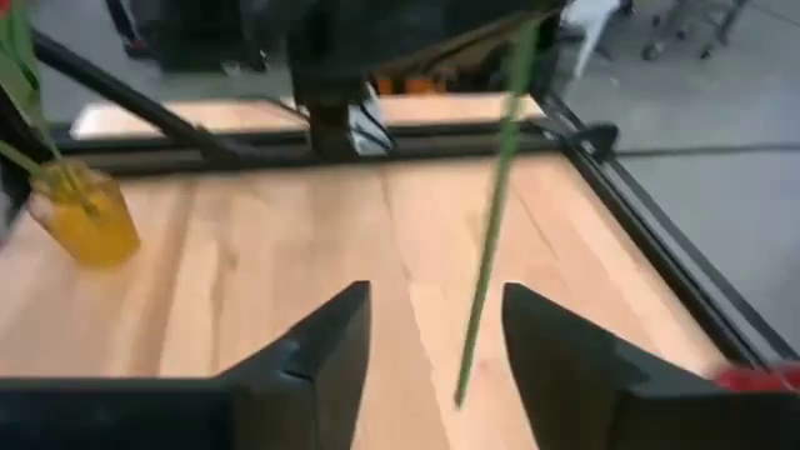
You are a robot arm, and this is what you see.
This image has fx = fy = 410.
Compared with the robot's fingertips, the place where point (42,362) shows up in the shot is lower.
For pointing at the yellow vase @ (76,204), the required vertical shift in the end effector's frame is down.
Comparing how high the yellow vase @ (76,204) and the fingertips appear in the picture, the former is higher.
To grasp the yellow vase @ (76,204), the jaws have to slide left.
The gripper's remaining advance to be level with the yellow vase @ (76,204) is 26.3 centimetres.
